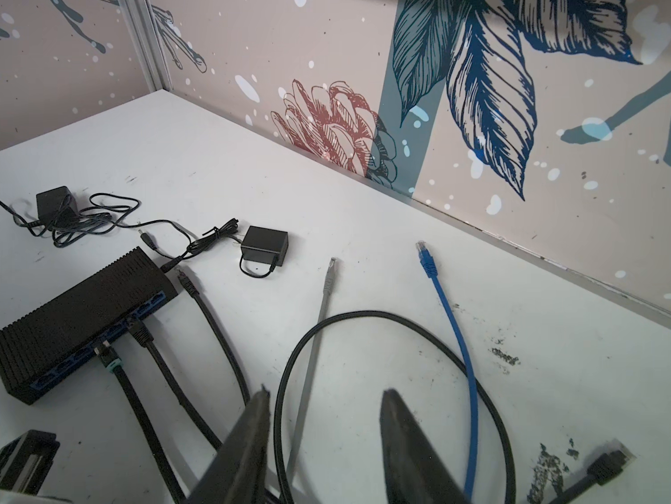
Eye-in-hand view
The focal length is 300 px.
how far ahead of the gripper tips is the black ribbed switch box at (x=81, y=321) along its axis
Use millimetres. Estimated 157mm.
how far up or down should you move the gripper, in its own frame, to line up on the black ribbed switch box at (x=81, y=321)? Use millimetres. The gripper should go 109mm down.
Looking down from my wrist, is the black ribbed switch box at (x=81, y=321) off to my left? yep
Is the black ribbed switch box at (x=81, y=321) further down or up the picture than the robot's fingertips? In the picture, the black ribbed switch box at (x=81, y=321) appears further up.
